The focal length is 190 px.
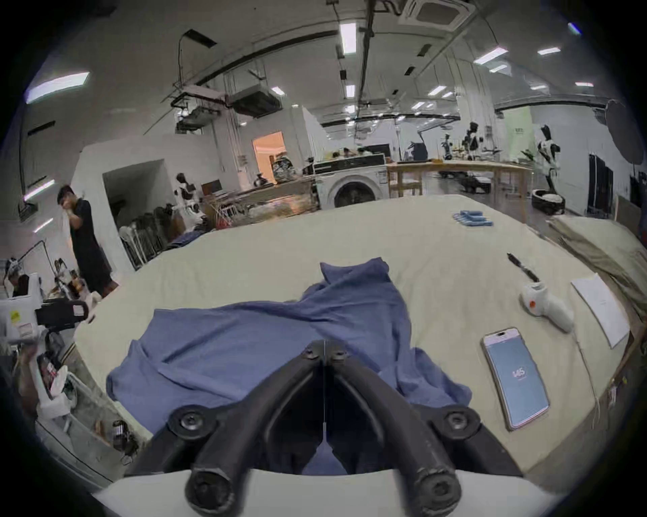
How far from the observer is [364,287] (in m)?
0.359

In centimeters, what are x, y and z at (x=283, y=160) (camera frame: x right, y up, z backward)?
(-39.0, 97.7, -170.9)

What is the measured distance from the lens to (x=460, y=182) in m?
3.311

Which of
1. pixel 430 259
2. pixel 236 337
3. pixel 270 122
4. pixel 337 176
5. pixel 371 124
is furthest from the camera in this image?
pixel 371 124

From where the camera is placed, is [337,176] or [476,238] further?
[337,176]

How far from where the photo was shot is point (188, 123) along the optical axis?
3823 millimetres

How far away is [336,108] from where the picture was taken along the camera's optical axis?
5.989 m

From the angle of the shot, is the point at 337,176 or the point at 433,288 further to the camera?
the point at 337,176

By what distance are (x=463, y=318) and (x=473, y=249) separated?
0.880 feet

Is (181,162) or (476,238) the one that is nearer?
(476,238)

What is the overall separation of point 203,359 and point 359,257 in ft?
1.434

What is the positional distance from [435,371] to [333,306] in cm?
20.2

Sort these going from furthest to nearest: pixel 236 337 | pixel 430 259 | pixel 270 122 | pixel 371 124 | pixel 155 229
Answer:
pixel 371 124 > pixel 270 122 > pixel 155 229 > pixel 430 259 > pixel 236 337

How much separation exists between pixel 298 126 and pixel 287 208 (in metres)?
4.968

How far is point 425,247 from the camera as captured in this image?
0.486 m

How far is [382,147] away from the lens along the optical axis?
6551 mm

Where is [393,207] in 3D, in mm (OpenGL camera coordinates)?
(341, 251, -878)

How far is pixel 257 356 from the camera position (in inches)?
10.94

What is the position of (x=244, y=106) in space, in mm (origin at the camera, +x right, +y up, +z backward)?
(-2292, 4436, -4122)

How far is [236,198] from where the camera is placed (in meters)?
1.714

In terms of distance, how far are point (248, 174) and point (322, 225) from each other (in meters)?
6.519

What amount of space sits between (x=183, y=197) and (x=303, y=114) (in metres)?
4.572

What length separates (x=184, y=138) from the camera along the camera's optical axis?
3.971m
